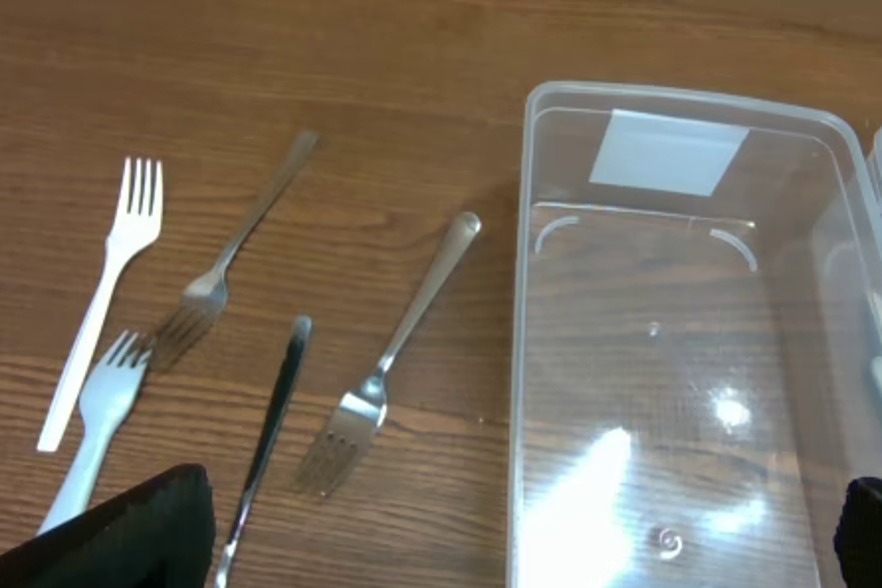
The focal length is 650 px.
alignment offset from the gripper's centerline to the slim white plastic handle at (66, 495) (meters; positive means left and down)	[0.222, 0.160]
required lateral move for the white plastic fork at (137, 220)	left
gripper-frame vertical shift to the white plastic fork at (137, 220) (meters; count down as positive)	0.069
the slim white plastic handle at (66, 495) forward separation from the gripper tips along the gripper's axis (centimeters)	15.5
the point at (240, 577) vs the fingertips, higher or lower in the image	lower
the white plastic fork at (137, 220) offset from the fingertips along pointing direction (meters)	0.284
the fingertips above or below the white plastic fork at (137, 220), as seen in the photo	below
